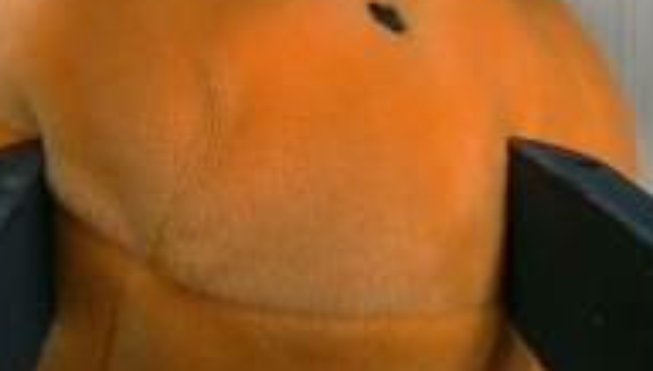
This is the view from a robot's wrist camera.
Checking: how far is the orange plush ball at column 260, row 226 from my camera right now? Answer in a sentence.
Answer: The distance between the lens and the orange plush ball at column 260, row 226 is 0.080 m.
Let me check the distance from the orange plush ball at column 260, row 226 to the spot at column 624, row 362. Answer in a sentence.
Answer: The orange plush ball at column 260, row 226 and the spot at column 624, row 362 are 0.039 m apart.
How far does the spot at column 426, row 219 lie from the point of view of this shot? Answer in a sentence.
Answer: The estimated depth of the spot at column 426, row 219 from the camera is 0.085 m.
Give the depth of the spot at column 249, row 352 relative to the camera. Answer in a sentence.
Answer: The spot at column 249, row 352 lies at roughly 0.081 m from the camera.
Find the depth of the spot at column 600, row 365. Answer in a sentence.
Answer: The camera's distance to the spot at column 600, row 365 comes out to 0.083 m.
